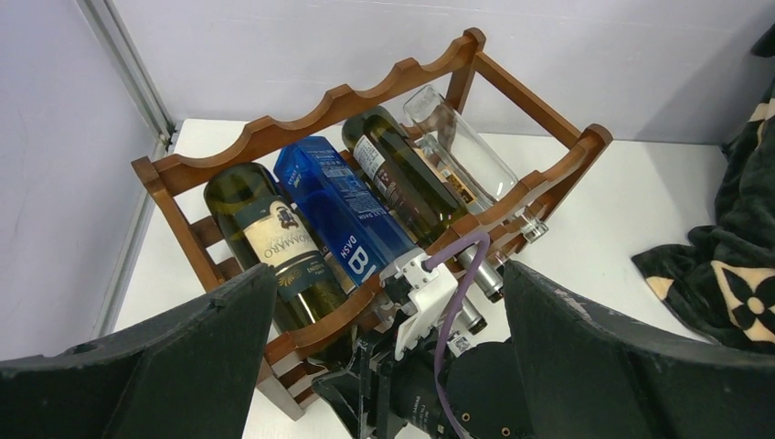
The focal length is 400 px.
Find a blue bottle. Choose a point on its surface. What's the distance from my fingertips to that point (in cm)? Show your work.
Where the fingertips would meet: pixel (389, 270), depth: about 14.9 cm
Blue bottle: pixel (359, 230), depth: about 40.4 cm
Ahead = object depth - fingertip depth = 40.4 - 14.9 = 25.5 cm
Right of the fingertips: about -3.3 cm
Down from the fingertips: about -0.9 cm
Total distance = sqrt(ahead^2 + right^2 + down^2) = sqrt(25.5^2 + (-3.3)^2 + (-0.9)^2) = 25.7 cm
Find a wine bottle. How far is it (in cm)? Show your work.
Location: (267, 238)
Opposite edges: (240, 264), (303, 225)
Span in the image = sqrt((303 - 240)^2 + (264 - 225)^2) = 74 px
Real span: about 7.2 cm
Distance from the camera = focal length * real span / span in the image = 400 * 7.2 / 74 = 38.9 cm
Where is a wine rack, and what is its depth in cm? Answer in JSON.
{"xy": [173, 174], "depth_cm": 35.4}
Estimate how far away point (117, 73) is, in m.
0.595
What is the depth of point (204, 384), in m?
0.091
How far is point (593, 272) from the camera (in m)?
0.652
